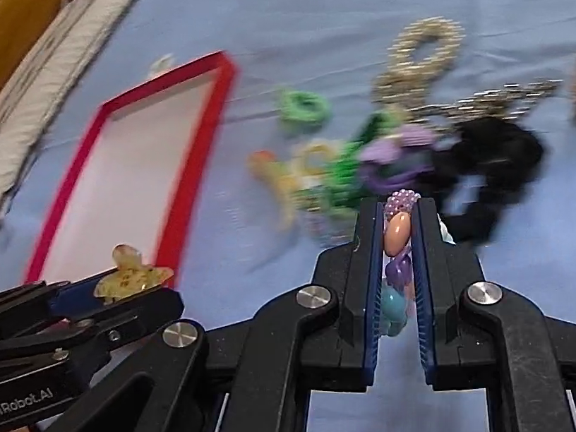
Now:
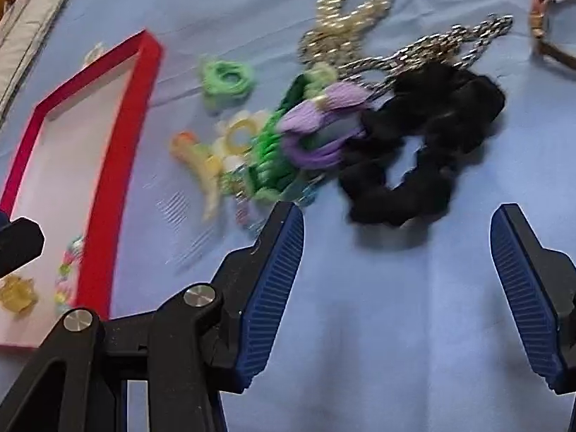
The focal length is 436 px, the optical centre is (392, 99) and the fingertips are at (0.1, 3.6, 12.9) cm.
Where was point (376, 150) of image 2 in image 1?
[438, 184]
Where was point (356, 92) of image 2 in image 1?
[427, 134]
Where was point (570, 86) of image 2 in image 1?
out of view
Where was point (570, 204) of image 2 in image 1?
out of view
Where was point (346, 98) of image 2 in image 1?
[419, 138]
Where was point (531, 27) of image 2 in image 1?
[573, 93]
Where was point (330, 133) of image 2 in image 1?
[401, 166]
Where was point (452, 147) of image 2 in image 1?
[500, 187]
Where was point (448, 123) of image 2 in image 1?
[499, 167]
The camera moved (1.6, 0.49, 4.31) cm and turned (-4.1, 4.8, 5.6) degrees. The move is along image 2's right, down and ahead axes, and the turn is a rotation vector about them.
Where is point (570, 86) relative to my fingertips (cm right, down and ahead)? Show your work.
Match in image 1: out of view, so can't triangulate
Depth ≈ 18.7 cm
Right of the camera ≈ 8.1 cm
Down from the camera ≈ -0.6 cm
From the fingertips = (right, down, depth) − fingertips = (8.1, -0.6, 18.7) − (0.1, 3.6, 12.9) = (8.0, -4.2, 5.8) cm
Between the fingers? no
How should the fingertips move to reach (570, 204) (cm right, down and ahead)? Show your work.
Match in image 1: out of view, so can't triangulate
Depth ≈ 15.5 cm
Right of the camera ≈ 6.9 cm
Down from the camera ≈ 4.0 cm
From the fingertips = (right, down, depth) − fingertips = (6.9, 4.0, 15.5) − (0.1, 3.6, 12.9) = (6.8, 0.4, 2.6) cm
Between the fingers? no
